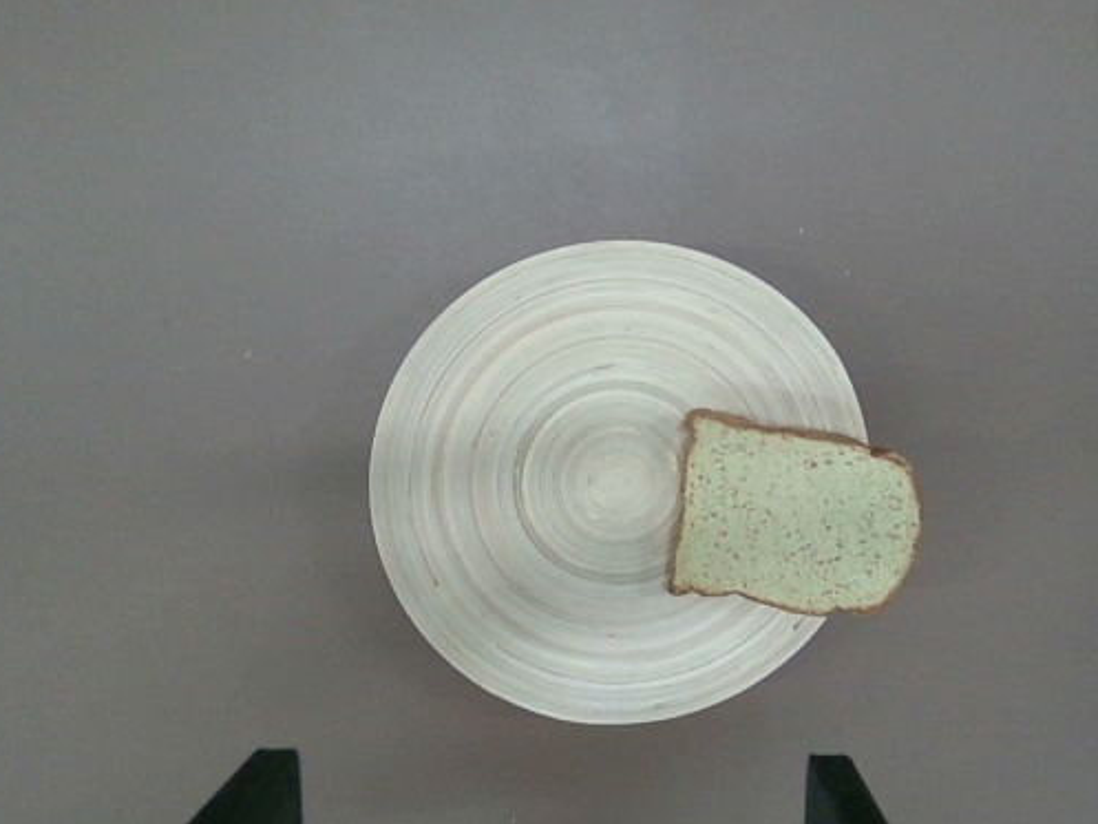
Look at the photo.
**is the bread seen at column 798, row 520 less than 10 inches across
Format: JSON**
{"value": true}

**Reply with right or left: which side of the plate seen at column 529, row 431 is the bread on in the image? Format: JSON**
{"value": "right"}

